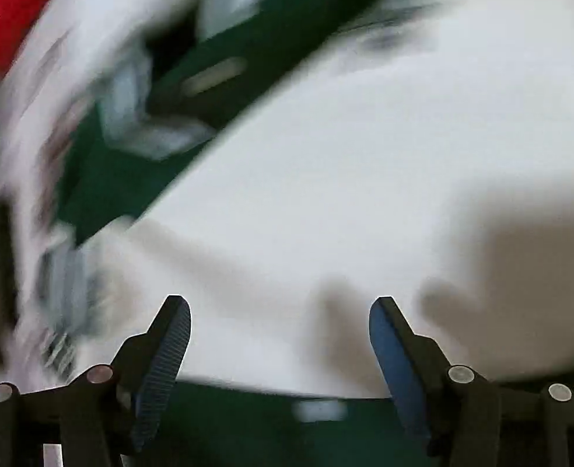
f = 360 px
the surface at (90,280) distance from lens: 29.0 centimetres
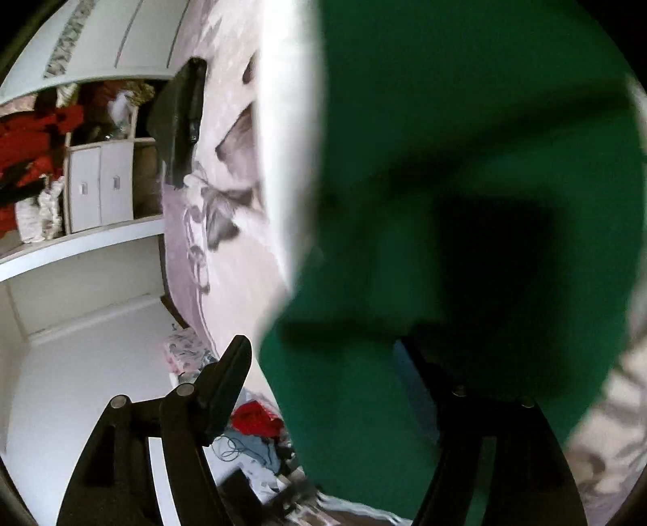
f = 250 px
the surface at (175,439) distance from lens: 4.4 centimetres
